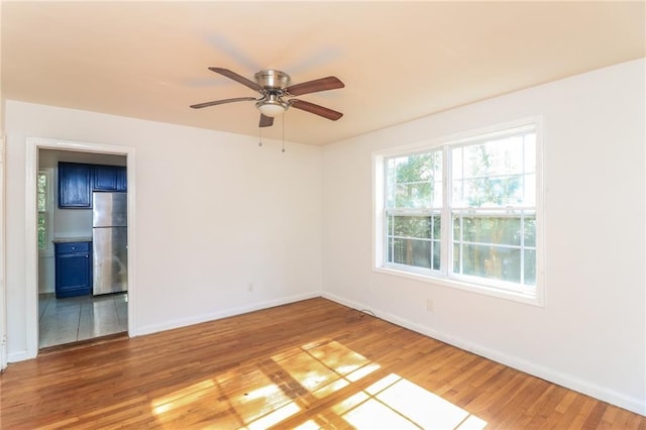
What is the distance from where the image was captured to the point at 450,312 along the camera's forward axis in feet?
10.8

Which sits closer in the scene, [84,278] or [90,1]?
[90,1]

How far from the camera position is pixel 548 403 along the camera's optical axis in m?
2.27

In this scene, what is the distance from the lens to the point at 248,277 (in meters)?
4.39

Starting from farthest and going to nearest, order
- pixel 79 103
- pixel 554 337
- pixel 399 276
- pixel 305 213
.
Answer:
pixel 305 213 → pixel 399 276 → pixel 79 103 → pixel 554 337

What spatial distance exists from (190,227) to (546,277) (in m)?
3.90

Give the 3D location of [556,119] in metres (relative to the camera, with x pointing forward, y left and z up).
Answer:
(2.54, -1.97, 0.80)

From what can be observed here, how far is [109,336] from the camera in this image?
11.5 ft

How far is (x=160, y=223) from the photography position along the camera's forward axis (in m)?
3.70

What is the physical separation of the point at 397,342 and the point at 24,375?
11.5 feet

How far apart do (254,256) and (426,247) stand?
7.90 ft

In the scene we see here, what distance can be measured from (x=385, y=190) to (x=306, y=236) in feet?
5.08

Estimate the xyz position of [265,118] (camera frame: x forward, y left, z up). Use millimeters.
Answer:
(2566, 486, 822)

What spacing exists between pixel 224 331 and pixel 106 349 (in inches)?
47.0

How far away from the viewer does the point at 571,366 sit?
2.46 m

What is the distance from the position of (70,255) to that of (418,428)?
583cm

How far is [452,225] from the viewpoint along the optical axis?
341 centimetres

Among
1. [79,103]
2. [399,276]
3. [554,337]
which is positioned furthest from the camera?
[399,276]

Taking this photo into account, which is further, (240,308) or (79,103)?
(240,308)

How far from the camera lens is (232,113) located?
3324 mm

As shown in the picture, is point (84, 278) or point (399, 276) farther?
point (84, 278)

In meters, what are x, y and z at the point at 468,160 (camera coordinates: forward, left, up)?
(3.27, -1.59, 0.59)

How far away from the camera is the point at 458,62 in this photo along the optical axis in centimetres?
221
